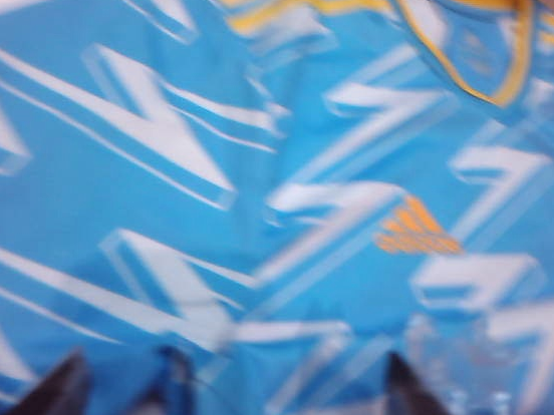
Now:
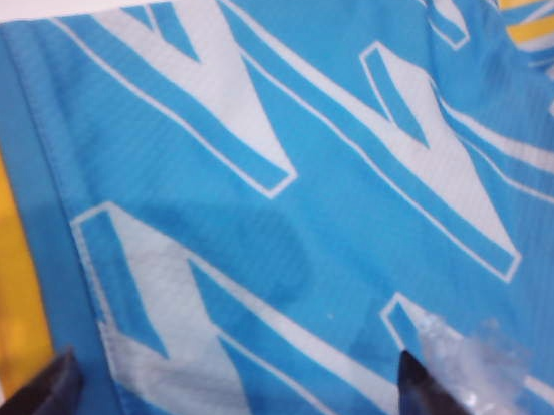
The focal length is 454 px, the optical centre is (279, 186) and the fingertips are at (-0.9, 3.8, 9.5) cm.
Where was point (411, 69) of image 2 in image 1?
[133, 64]
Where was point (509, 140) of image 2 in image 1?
[222, 105]
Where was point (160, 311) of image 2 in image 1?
out of view
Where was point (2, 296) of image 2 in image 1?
out of view
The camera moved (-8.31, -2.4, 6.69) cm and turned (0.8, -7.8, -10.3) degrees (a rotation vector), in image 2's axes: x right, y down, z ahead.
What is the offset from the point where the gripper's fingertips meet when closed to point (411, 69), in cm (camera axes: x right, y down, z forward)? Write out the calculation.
Match in image 1: (133, 64)
Lens distortion: small
Without the rotation = (133, 64) rotated by (-0.8, 7.8, 10.3) degrees = (221, 56)
Shift in x = 221 - 411 = -190 px
Pixels from centre = 221 - 279 = -58 px
Depth = (focal length × move right - pixels from centre × move ahead) / shift = (454 × (-8.31) - (-58) × 6.69) / (-190) = (-3772.74 - (-388.02)) / (-190) = -3384.72 / (-190) = 17.8 cm
Right of the camera = (x - centre x) × depth / focal length = (411 - 279) × 17.8 / 454 = 5.2 cm
Down from the camera = (y - centre y) × depth / focal length = (69 - 186) × 17.8 / 454 = -4.6 cm
From the fingertips = (right, down, depth) - fingertips = (5.2, -4.6, 17.8) - (-0.9, 3.8, 9.5) = (6.1, -8.4, 8.3) cm
Would closing now pinch that exact spot? no
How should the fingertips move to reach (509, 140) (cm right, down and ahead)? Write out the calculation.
Match in image 1: (222, 105)
Lens distortion: small
Without the rotation = (222, 105) rotated by (-0.8, 7.8, 10.3) degrees = (299, 109)
Shift in x = 299 - 509 = -210 px
Pixels from centre = 299 - 279 = 20 px
Depth = (focal length × move right - pixels from centre × move ahead) / shift = (454 × (-8.31) - 20 × 6.69) / (-210) = (-3772.74 - 133.8) / (-210) = -3906.54 / (-210) = 18.6 cm
Right of the camera = (x - centre x) × depth / focal length = (509 - 279) × 18.6 / 454 = 9.4 cm
Down from the camera = (y - centre y) × depth / focal length = (140 - 186) × 18.6 / 454 = -1.9 cm
From the fingertips = (right, down, depth) - fingertips = (9.4, -1.9, 18.6) - (-0.9, 3.8, 9.5) = (10.3, -5.7, 9.1) cm
Would closing now pinch that exact spot? no
